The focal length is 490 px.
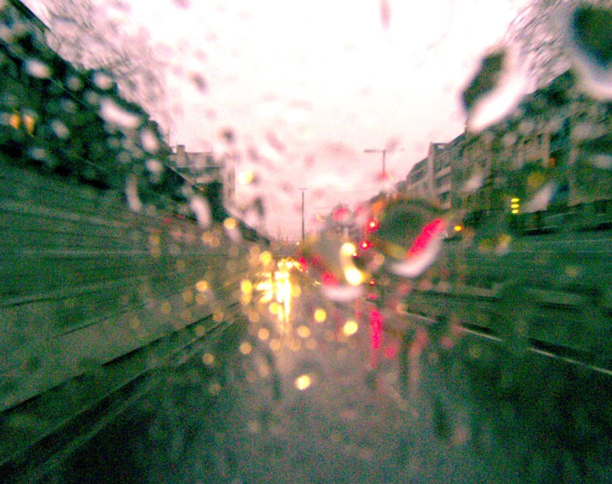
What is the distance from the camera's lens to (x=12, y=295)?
5029 millimetres

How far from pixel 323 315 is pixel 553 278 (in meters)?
14.5

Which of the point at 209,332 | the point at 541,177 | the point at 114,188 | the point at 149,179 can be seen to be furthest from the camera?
the point at 541,177

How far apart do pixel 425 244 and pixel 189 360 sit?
43695 mm

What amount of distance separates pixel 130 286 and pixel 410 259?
5062cm

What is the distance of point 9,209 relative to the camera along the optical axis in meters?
5.07

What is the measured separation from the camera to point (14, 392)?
4894mm

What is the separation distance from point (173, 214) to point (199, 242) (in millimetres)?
3938

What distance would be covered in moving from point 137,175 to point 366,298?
69.5ft

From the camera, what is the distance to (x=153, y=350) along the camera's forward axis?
10.3 meters

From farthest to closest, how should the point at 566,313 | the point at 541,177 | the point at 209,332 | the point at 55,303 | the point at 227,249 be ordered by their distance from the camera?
the point at 541,177, the point at 566,313, the point at 227,249, the point at 209,332, the point at 55,303

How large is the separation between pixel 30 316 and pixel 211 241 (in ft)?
42.5

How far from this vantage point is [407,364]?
8.61 m

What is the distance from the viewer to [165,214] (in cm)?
1138

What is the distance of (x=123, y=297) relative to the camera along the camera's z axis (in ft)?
27.9

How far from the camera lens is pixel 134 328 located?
8.96m

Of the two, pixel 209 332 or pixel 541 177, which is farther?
pixel 541 177

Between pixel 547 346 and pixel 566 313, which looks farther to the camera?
pixel 566 313

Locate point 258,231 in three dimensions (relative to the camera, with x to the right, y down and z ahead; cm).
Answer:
(-522, -90, 5107)

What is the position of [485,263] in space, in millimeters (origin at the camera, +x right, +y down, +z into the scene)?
(12494, 1687, 35791)

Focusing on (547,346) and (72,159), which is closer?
(72,159)

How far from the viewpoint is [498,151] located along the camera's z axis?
2681 inches

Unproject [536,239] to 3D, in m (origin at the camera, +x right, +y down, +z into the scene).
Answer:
(12.78, -0.06, 28.62)
